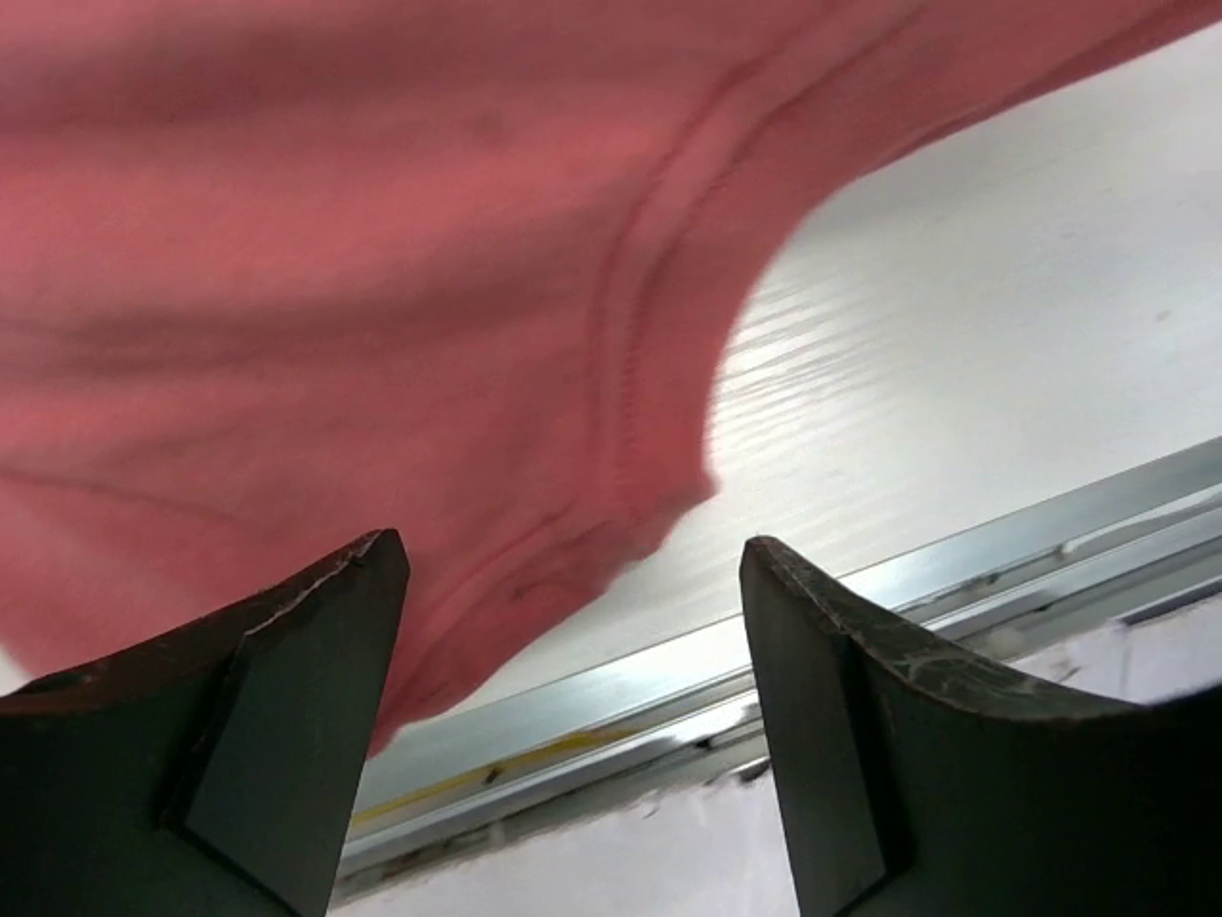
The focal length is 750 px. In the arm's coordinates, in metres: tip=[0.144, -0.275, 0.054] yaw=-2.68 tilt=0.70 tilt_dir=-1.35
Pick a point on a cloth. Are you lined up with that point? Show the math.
Cloth: at (354, 266)
Spot straight below the gripper: (544, 499)
Error right in the image ≈ -0.041 m
Error up in the image ≈ 0.056 m
Image right, in the arm's axes = (cos(yaw), sin(yaw)) = (cos(-2.68), sin(-2.68)) = (-0.895, -0.445)
Image up, in the arm's axes = (-sin(yaw), cos(yaw)) = (0.445, -0.895)
Move = error right × image right + error up × image up = -0.041 × (-0.895, -0.445) + 0.056 × (0.445, -0.895) = (0.062, -0.032) m
Target = tip + move = (0.144, -0.275) + (0.062, -0.032) = (0.206, -0.307) m
Distance to move = √(0.062² + (-0.032)²) = 0.070 m
Lined up (within 0.02 m)? 0.070 ≥ 0.02, so no
